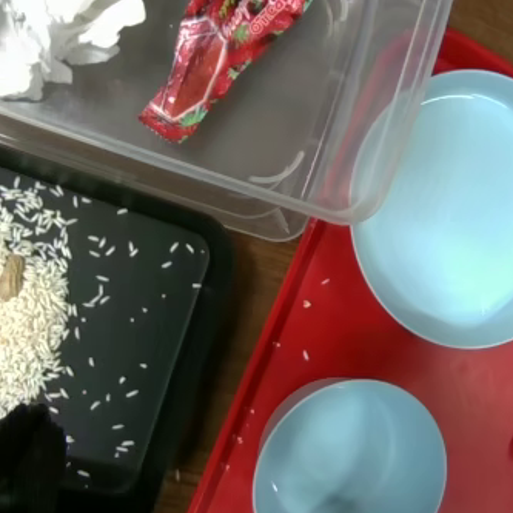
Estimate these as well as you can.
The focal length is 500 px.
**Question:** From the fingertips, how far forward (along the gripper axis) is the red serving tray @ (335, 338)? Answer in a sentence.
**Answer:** In the pointing direction, the distance still to close between the jaws and the red serving tray @ (335, 338) is 7.9 in.

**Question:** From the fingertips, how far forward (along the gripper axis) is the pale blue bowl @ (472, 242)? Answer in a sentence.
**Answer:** In the pointing direction, the distance still to close between the jaws and the pale blue bowl @ (472, 242) is 9.8 in.

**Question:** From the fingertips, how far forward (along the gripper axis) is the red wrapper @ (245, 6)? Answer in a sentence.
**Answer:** In the pointing direction, the distance still to close between the jaws and the red wrapper @ (245, 6) is 10.0 in.

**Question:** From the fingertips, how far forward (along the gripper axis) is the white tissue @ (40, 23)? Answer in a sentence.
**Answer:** In the pointing direction, the distance still to close between the jaws and the white tissue @ (40, 23) is 8.1 in.

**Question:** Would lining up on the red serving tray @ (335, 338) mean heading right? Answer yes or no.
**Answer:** Yes.

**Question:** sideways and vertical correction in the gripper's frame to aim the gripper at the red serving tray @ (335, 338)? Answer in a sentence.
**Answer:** The alignment correction needed for the red serving tray @ (335, 338) in the gripper's own frame is 0.8 in to the right and 4.8 in down.

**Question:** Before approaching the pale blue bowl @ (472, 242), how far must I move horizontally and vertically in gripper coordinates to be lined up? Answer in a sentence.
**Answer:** To line the gripper up with the pale blue bowl @ (472, 242) in its own frame, it should move 4.7 in to the right and 2.9 in down.

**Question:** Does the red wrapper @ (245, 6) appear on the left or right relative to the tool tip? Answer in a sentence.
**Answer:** To line up with the red wrapper @ (245, 6), the gripper must shift left.

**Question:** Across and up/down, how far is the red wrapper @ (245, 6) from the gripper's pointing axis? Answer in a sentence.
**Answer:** The sideways and vertical offset from the gripper's axis to the red wrapper @ (245, 6) is 1.3 in to the left and 2.9 in up.

